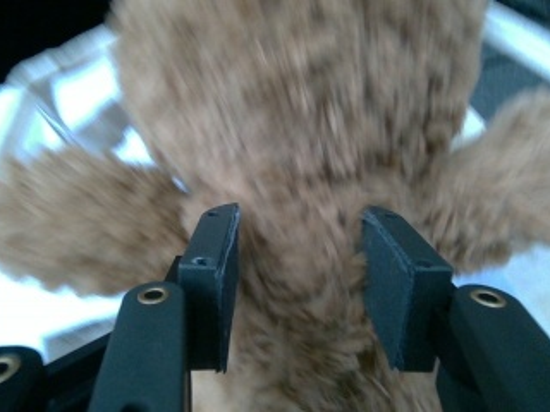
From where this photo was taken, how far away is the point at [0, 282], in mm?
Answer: 324 mm
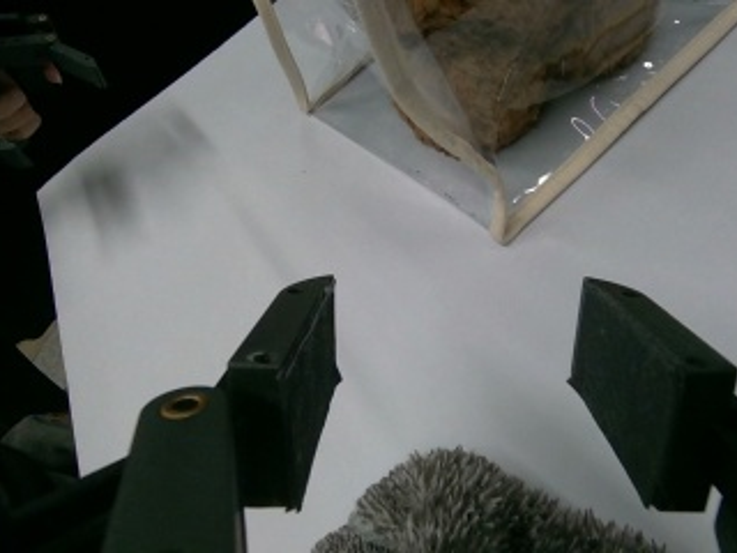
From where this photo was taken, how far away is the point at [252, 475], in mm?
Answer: 74 mm
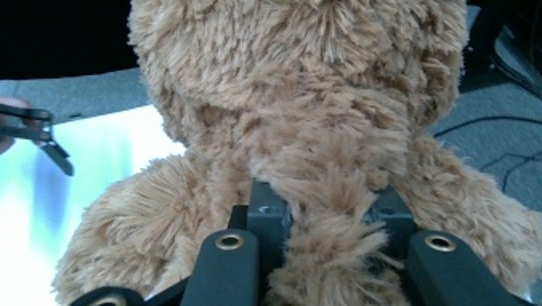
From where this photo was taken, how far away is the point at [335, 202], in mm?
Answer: 85 mm
